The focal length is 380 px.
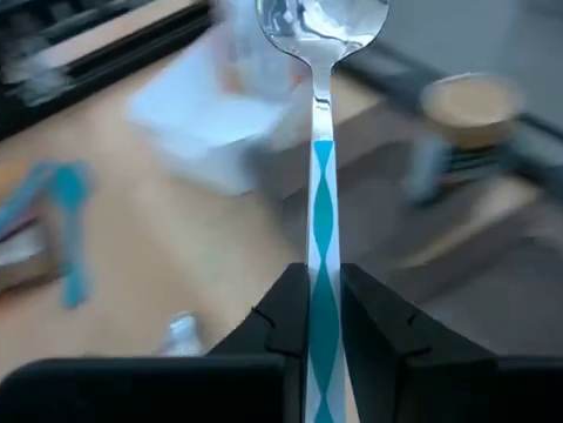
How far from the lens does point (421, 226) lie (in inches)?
13.58

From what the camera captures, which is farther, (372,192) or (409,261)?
(372,192)

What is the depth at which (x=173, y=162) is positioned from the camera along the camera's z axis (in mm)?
424

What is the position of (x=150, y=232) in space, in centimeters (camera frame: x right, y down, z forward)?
(-13.1, 2.1, 38.1)

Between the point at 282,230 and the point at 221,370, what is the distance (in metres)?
0.328

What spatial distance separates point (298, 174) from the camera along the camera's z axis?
0.382 m

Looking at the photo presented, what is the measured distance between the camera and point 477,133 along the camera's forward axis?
26.5cm

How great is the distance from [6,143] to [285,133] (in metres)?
0.383

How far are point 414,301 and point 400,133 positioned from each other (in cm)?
19.6

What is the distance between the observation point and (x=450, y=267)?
31.9cm

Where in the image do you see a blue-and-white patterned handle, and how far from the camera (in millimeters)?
[318, 176], 103 millimeters

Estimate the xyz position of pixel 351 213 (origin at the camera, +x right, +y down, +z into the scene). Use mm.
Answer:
(67, 2, 364)

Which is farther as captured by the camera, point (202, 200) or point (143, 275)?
point (202, 200)

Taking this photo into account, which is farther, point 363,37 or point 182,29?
point 182,29

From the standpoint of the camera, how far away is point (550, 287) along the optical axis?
0.297 meters

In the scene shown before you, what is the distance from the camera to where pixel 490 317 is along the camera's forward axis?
0.290m

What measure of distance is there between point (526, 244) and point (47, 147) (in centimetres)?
54.1

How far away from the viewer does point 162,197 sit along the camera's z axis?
16.02 inches
